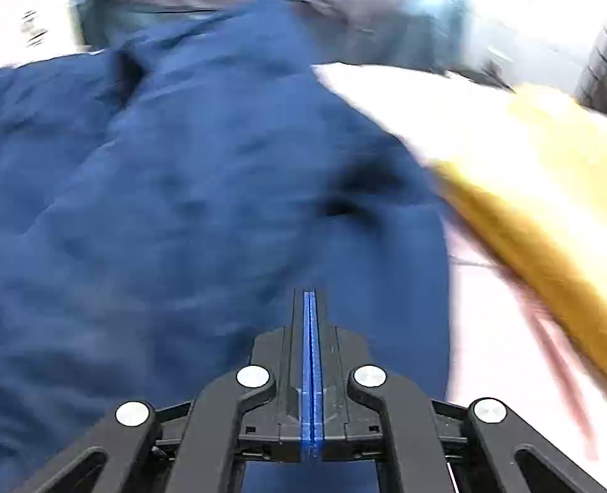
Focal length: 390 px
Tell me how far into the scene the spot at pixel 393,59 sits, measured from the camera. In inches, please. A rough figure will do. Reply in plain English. I'd estimate 36 inches.
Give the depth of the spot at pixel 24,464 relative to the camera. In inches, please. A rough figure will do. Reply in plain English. The spot at pixel 24,464 sits about 7 inches away.
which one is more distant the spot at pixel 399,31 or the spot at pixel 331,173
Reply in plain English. Looks like the spot at pixel 399,31.
